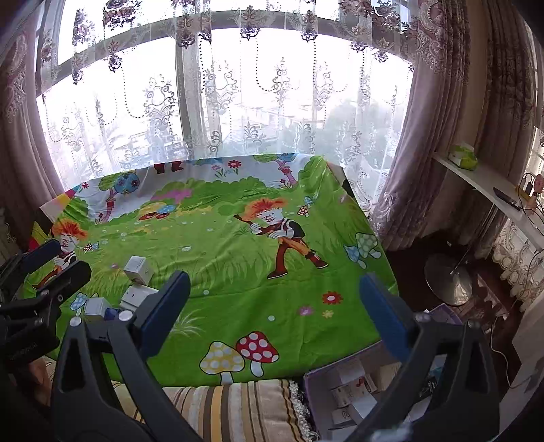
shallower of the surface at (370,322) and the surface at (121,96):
surface at (370,322)
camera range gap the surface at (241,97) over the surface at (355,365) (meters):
0.38
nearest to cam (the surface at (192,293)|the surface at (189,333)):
surface at (189,333)
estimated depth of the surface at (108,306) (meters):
0.25
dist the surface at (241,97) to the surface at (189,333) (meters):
0.67
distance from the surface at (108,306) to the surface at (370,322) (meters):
0.45
